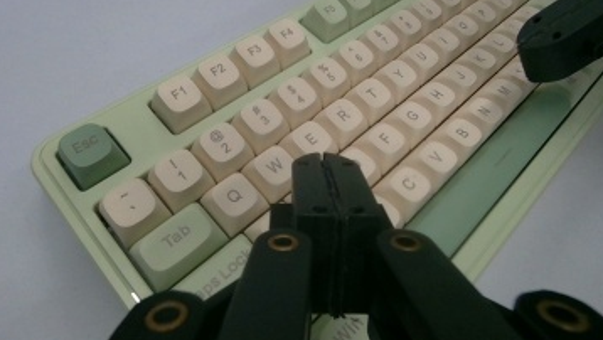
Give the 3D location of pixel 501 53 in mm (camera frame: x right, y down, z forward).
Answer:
(101, -59, 188)

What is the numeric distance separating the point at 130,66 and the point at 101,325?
131 mm

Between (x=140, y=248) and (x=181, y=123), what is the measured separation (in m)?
0.050

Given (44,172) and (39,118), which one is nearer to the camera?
(44,172)

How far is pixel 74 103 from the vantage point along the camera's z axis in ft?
0.574

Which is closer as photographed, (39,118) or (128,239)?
(128,239)

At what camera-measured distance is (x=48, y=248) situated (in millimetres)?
138

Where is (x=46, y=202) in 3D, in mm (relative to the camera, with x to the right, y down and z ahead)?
(-108, 14, 147)

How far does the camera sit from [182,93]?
0.454 feet

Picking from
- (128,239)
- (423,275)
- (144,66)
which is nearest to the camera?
(423,275)

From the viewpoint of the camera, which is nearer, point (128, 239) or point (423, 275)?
point (423, 275)

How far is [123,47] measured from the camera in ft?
0.649

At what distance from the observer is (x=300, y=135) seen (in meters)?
0.143

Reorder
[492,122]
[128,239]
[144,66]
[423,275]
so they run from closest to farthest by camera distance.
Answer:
[423,275] < [128,239] < [492,122] < [144,66]

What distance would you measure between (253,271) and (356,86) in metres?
0.116

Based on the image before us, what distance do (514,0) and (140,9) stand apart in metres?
0.223

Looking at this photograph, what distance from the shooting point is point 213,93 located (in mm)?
145

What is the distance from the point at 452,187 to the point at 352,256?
82 mm

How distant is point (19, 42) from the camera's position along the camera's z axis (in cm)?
19.1

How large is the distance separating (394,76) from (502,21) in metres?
0.094

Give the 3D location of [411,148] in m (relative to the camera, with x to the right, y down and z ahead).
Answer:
(0.046, -0.009, 0.155)

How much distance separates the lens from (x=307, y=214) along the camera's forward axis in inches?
3.09

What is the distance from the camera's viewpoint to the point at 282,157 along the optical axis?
0.137 m
